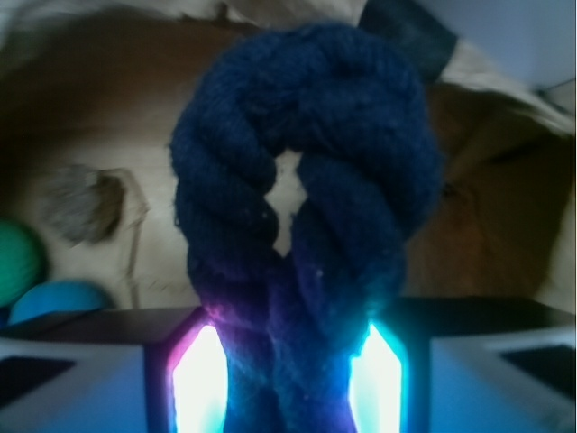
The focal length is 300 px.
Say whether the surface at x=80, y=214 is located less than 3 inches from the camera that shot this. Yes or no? no
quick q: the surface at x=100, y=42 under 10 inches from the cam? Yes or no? yes
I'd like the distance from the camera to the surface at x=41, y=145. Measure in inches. 5.6 inches
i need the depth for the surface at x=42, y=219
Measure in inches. 5.7 inches
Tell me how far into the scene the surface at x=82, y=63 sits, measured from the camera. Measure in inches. 5.6 inches
